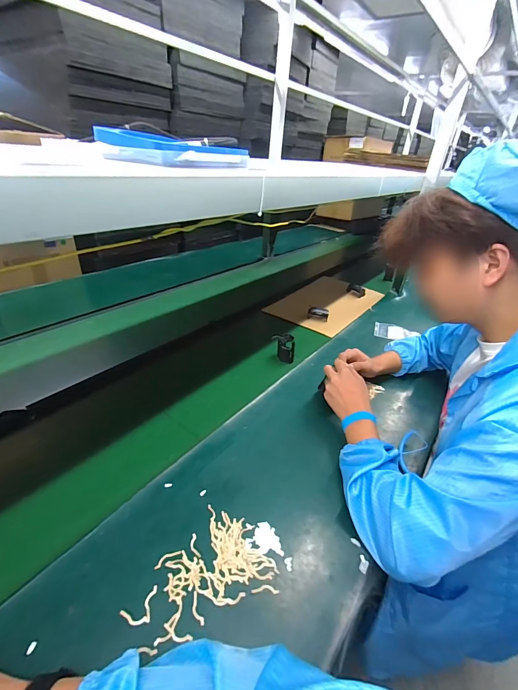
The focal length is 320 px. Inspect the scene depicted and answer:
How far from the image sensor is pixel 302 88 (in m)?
1.828

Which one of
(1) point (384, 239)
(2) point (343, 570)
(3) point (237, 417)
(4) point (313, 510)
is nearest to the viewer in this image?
(2) point (343, 570)

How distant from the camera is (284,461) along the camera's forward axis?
0.609 metres

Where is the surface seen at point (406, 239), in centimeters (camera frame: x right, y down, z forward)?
(24.9, -17.8, 54.4)

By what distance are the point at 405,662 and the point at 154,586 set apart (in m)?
0.645

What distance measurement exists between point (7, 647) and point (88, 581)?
0.088 meters

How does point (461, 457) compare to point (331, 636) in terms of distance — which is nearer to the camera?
point (331, 636)

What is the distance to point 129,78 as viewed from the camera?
121.4 centimetres

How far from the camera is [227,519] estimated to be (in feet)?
1.650

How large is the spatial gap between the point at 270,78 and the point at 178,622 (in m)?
1.784

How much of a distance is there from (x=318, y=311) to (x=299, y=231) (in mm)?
1465

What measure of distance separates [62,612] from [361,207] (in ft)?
8.364

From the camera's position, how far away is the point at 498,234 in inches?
18.40

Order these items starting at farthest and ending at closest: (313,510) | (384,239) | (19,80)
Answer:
(19,80), (384,239), (313,510)

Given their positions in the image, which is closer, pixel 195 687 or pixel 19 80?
pixel 195 687

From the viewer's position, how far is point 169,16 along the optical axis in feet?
4.019

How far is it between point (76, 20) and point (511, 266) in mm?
1413

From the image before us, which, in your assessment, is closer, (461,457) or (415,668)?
(461,457)

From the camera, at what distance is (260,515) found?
20.30 inches

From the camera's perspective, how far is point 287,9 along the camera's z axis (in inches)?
48.15

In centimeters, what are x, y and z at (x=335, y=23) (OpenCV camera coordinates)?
(43.0, -180.3, 181.4)

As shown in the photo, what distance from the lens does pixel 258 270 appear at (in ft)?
5.244

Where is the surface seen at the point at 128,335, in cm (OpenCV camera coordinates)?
(-43.6, -3.3, 107.7)
